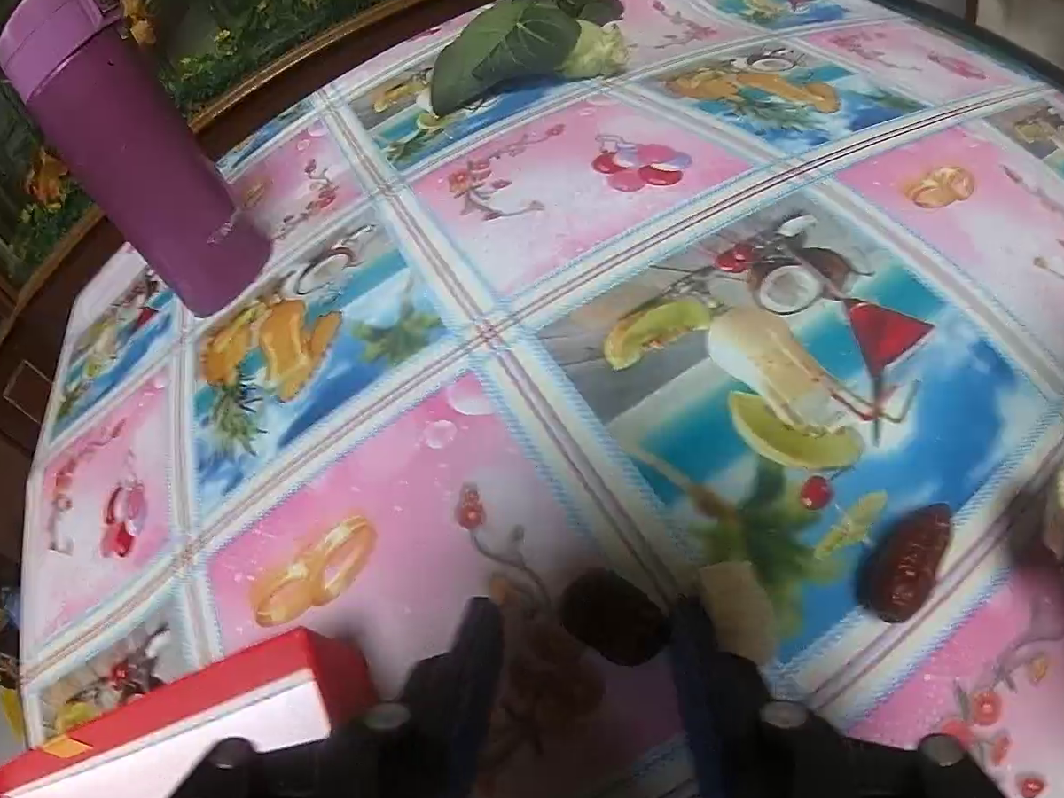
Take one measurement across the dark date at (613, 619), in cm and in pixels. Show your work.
Actual span: about 1.9 cm
Opposite edges: (593, 650), (636, 587)
Apparent span = sqrt((636 - 593)^2 + (650 - 587)^2) = 76 px
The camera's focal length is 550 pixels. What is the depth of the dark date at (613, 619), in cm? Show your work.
Distance from the camera = focal length * actual span / apparent span = 550 * 1.9 / 76 = 13.8 cm
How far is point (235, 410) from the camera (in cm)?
19.9
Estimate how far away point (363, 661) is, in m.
0.136
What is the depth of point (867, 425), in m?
0.139
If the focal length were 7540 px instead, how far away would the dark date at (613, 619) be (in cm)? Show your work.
Distance from the camera = focal length * actual span / apparent span = 7540 * 1.9 / 76 = 188.5 cm
